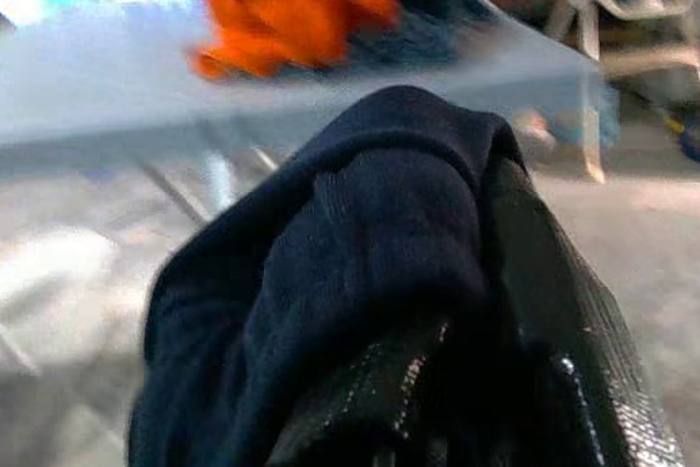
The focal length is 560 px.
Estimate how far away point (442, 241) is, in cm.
6.3
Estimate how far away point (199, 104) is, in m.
0.503
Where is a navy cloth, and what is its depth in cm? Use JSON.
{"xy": [356, 238], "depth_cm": 6.4}
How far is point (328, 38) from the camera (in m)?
0.533
